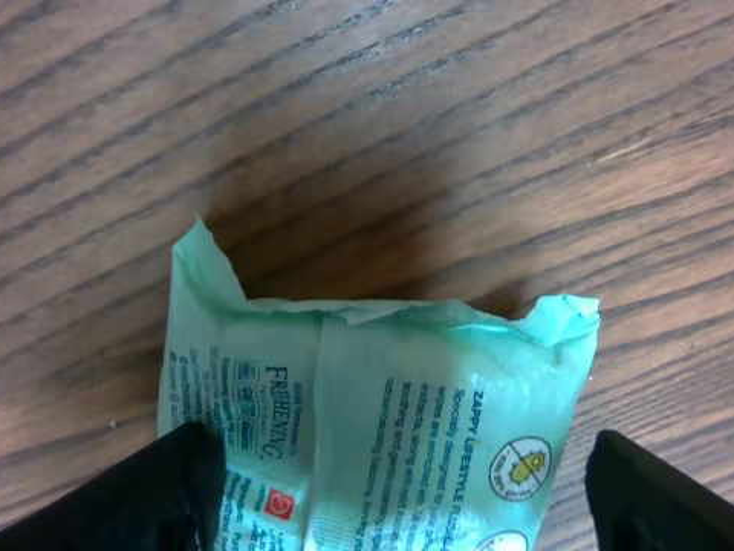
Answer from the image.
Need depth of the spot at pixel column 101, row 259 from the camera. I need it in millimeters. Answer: 102 mm.
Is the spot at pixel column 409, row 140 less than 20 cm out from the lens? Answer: Yes.
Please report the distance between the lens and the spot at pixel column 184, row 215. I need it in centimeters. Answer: 10 cm.
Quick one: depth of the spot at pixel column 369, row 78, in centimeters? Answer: 10 cm.
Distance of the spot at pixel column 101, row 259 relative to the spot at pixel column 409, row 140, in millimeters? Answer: 66 mm.
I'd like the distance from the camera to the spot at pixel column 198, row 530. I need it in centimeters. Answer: 9 cm.
